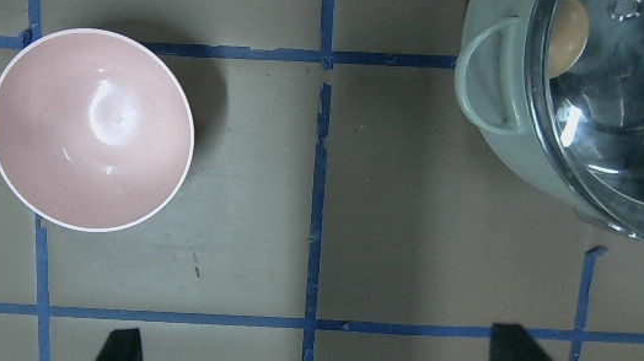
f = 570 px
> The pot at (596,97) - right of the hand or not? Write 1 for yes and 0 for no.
1
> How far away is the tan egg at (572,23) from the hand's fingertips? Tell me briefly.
Roughly 32.6 centimeters.
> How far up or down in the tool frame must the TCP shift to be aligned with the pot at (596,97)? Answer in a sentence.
Move the gripper 5.7 centimeters up.
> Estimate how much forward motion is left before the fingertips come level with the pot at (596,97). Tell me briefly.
27.8 centimeters forward.
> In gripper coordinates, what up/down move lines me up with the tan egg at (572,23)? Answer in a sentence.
Move the gripper 10.8 centimeters up.
